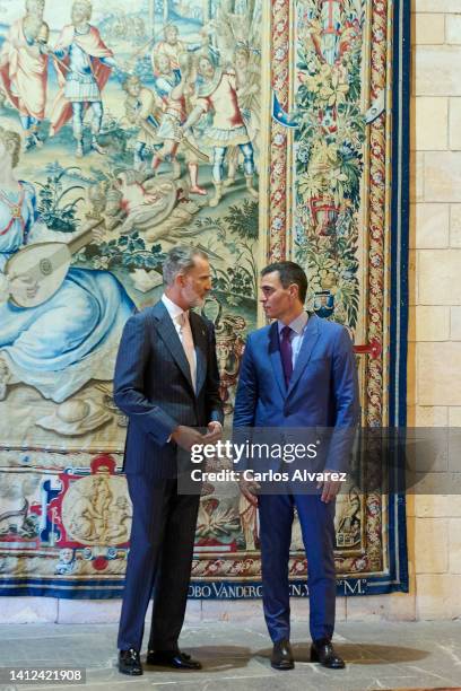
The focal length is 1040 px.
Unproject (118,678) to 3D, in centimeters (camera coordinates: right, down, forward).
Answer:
(-44, 132, 411)

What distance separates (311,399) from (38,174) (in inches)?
75.1

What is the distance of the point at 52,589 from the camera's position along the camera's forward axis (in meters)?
5.21

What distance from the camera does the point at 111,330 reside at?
210 inches

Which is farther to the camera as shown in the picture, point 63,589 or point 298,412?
point 63,589

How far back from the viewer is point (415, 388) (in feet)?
18.5

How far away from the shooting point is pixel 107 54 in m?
5.32

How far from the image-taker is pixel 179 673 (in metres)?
4.23

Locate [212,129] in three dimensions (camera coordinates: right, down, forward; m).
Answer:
(-0.09, -1.13, 5.44)

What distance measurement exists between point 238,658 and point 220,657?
0.08 meters

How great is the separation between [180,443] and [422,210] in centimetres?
220

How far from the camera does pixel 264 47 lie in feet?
18.1

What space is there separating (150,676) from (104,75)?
297cm

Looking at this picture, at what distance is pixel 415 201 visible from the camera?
5.66 m

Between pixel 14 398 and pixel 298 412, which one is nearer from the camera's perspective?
pixel 298 412

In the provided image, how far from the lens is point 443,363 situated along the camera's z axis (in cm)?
564

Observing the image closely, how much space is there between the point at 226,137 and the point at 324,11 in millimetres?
877

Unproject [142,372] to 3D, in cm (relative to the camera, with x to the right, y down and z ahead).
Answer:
(-36, 11, 427)

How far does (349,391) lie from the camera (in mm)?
4414

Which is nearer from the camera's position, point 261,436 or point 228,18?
point 261,436

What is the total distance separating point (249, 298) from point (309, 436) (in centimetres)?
126
